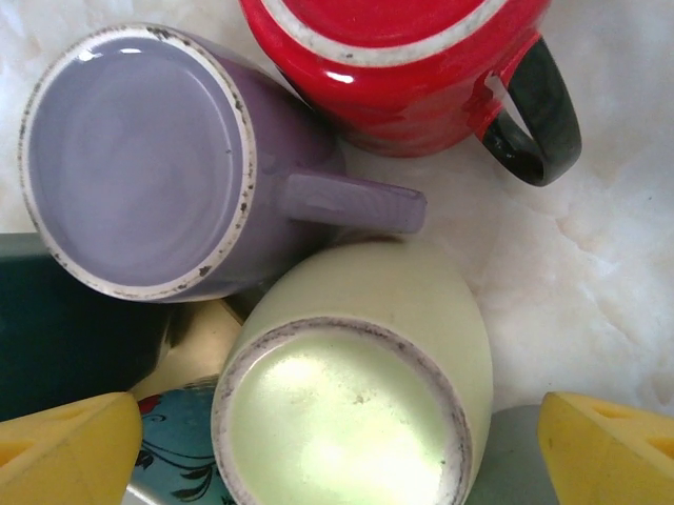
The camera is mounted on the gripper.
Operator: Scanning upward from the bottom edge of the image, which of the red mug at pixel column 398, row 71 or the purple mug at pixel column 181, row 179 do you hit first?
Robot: the purple mug
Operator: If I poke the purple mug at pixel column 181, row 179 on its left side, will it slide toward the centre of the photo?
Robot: yes
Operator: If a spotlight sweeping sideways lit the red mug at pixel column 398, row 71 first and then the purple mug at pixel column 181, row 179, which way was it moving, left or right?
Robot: left
